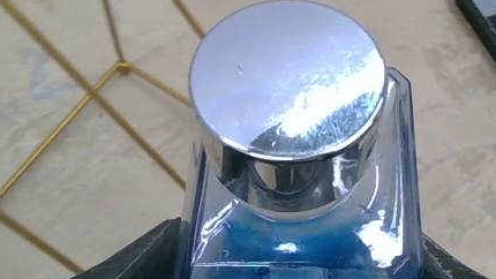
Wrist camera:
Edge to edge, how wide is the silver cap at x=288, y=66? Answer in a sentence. To fit around the silver cap at x=288, y=66, the fingers should spread 3.3 centimeters.
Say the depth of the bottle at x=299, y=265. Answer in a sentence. The camera's distance to the bottle at x=299, y=265 comes out to 10.0 centimeters.
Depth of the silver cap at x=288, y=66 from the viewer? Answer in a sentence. Relative to the camera, the silver cap at x=288, y=66 sits at a depth of 8.7 centimeters.
